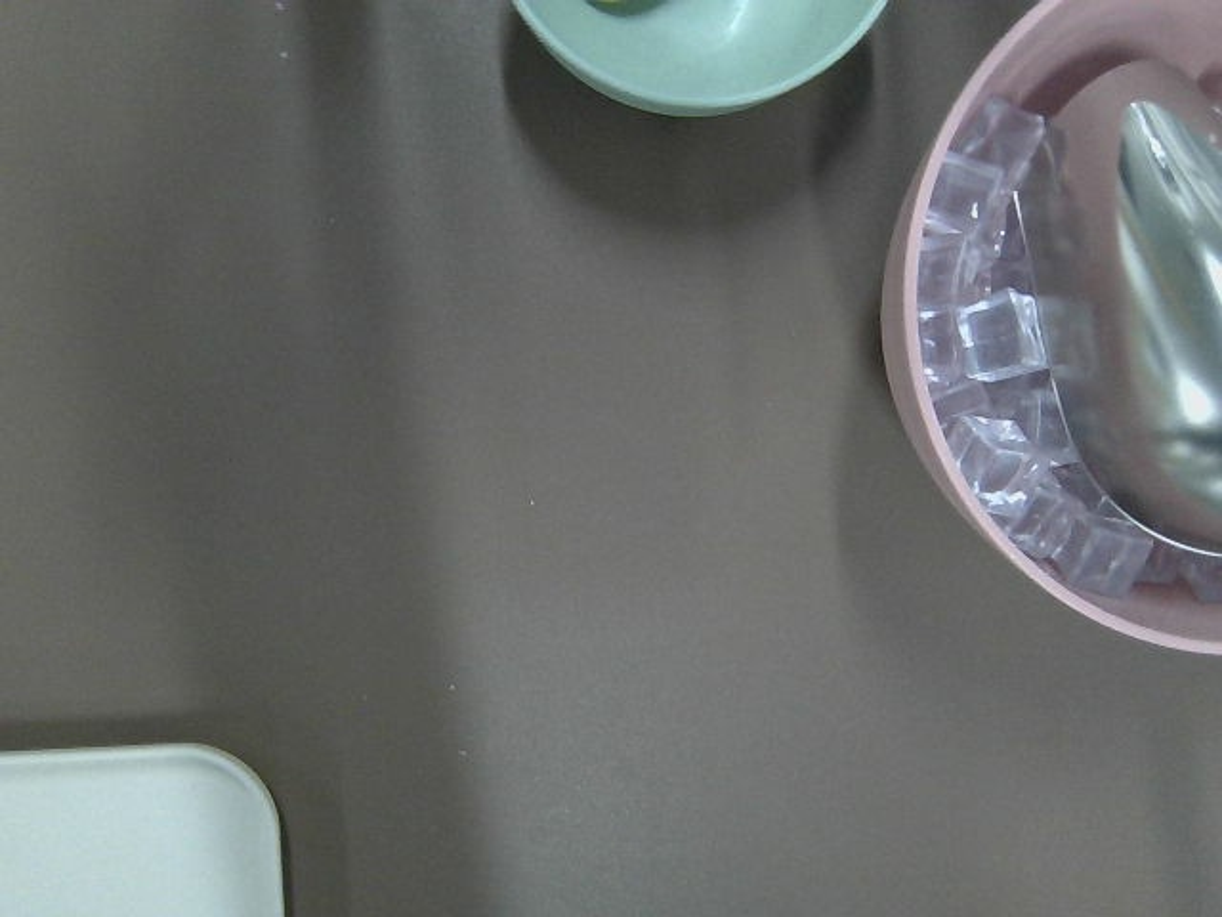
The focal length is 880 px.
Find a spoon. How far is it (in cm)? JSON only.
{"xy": [1127, 247], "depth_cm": 26.6}
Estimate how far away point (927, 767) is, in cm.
34.0
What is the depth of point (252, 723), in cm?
32.6
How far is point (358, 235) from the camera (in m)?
0.321
